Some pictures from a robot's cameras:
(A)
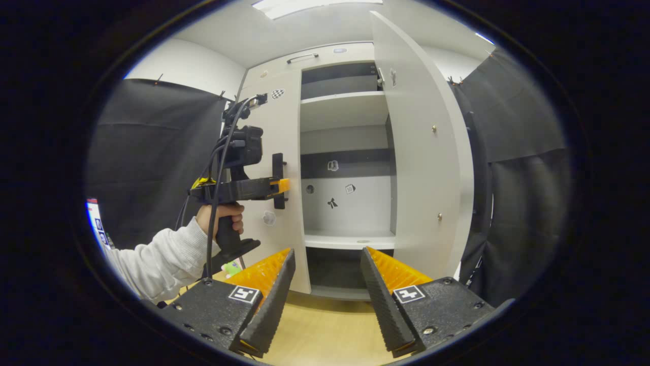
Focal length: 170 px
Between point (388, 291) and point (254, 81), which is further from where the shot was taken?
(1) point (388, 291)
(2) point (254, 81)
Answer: (2)
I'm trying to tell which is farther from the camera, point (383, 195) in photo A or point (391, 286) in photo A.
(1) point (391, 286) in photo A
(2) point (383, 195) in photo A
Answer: (2)
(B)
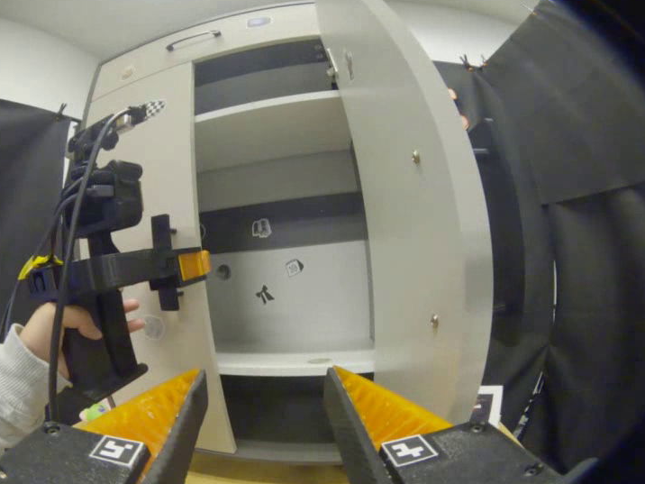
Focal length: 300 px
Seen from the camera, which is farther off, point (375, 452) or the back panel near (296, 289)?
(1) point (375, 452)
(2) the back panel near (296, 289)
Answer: (2)
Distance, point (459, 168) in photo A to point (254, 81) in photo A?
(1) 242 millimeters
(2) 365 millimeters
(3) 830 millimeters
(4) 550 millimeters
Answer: (4)
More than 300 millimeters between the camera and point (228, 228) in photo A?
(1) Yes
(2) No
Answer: (2)
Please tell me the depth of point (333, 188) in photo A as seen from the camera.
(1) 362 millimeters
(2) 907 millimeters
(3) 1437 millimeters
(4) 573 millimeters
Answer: (4)
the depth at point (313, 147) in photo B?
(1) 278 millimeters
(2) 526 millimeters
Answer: (2)
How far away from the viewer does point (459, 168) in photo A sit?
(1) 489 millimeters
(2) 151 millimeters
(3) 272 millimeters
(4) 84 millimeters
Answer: (4)
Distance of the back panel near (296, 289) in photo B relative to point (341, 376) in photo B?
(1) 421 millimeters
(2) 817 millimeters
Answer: (1)
